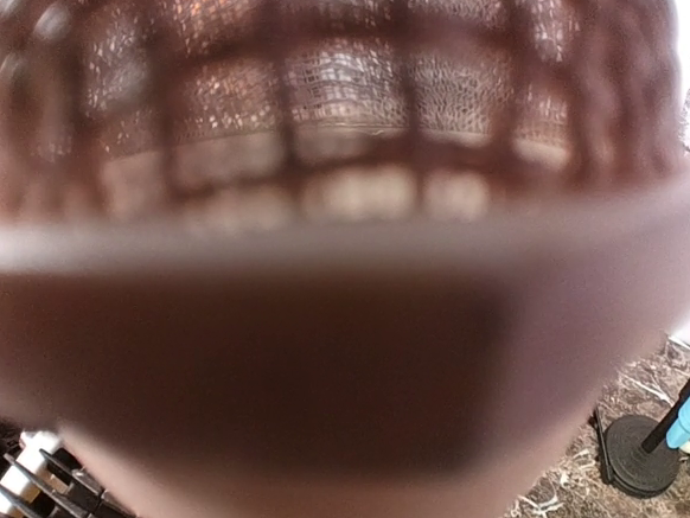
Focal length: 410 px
How far into the scene is the spot at pixel x=599, y=420, counting from the camera (meters)? Answer in JSON.
=> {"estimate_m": 0.390}
Check: the spot at pixel x=556, y=479 nearer than 0.22 metres to camera? Answer in JSON.
=> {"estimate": false}
Report the depth value at the spot at pixel x=563, y=510. Answer in meters. Answer in JSON.
=> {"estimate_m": 0.312}
distance camera the spot at pixel x=675, y=389
Answer in meters. Answer in JSON.
=> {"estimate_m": 0.409}
What distance separates the spot at pixel x=580, y=459 from the camera (meters)? Answer in JSON.
=> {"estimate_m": 0.355}
I'd like the distance from the camera to the spot at pixel x=607, y=483. Answer in meters. Answer in JSON.
=> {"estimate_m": 0.325}
distance camera the spot at pixel x=633, y=454
Answer in meters. Answer in JSON.
=> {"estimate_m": 0.329}
how far between the spot at pixel x=563, y=510 and the spot at pixel x=607, y=483
Answer in meters. Answer in JSON.
=> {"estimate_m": 0.064}
